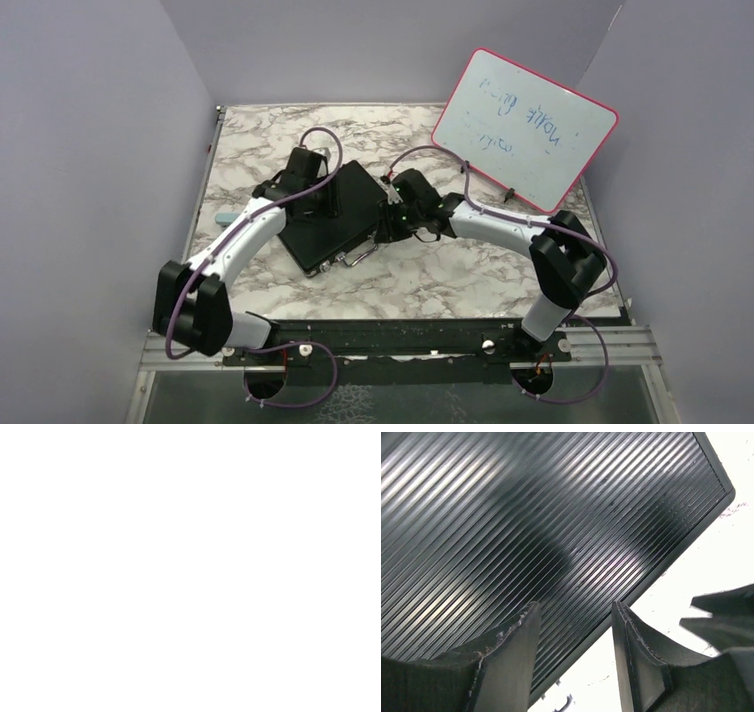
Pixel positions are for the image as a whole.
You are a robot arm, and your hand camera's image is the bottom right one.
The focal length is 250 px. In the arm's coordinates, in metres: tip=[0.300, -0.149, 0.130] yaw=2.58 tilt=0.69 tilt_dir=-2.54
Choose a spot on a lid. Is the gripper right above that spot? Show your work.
Lid: pixel (515, 519)
Spot straight below the gripper: (559, 584)
Gap right in the image ≈ -0.029 m
Gap up in the image ≈ 0.050 m
Image right, in the arm's axes = (cos(yaw), sin(yaw)) = (cos(2.58), sin(2.58)) = (-0.846, 0.533)
Image up, in the arm's axes = (-sin(yaw), cos(yaw)) = (-0.533, -0.846)
Move = gap right × image right + gap up × image up = -0.029 × (-0.846, 0.533) + 0.050 × (-0.533, -0.846) = (-0.002, -0.058) m
Goal = tip + move = (0.300, -0.149) + (-0.002, -0.058) = (0.298, -0.207) m
Length of the move = √((-0.002)² + (-0.058)²) = 0.058 m
Lined up (within 0.02 m)? 0.058 ≥ 0.02, so no
